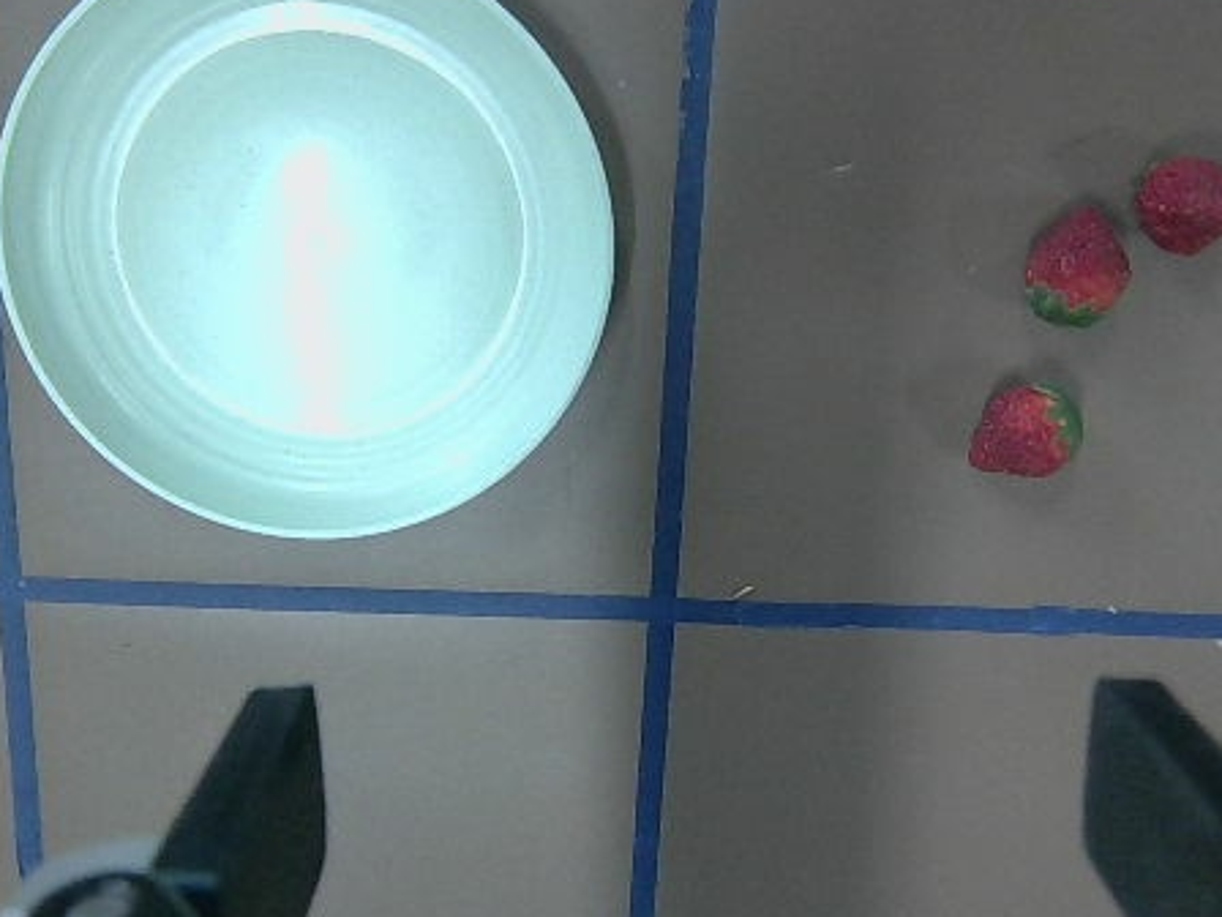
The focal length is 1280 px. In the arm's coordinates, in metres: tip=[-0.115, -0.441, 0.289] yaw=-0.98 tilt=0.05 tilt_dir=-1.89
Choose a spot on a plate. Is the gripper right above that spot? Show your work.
Plate: at (301, 211)
Spot straight below the gripper: (637, 306)
Gap right in the picture ≈ -0.111 m
Gap up in the picture ≈ 0.035 m
Picture right, in the arm's axes = (cos(yaw), sin(yaw)) = (cos(-0.98), sin(-0.98)) = (0.557, -0.830)
Picture up, in the arm's axes = (-sin(yaw), cos(yaw)) = (0.830, 0.557)
Move = gap right × picture right + gap up × picture up = -0.111 × (0.557, -0.830) + 0.035 × (0.830, 0.557) = (-0.033, 0.112) m
Target = tip + move = (-0.115, -0.441) + (-0.033, 0.112) = (-0.148, -0.329) m
Distance to move = √((-0.033)² + 0.112²) = 0.117 m
Lined up (within 0.02 m)? 0.117 ≥ 0.02, so no
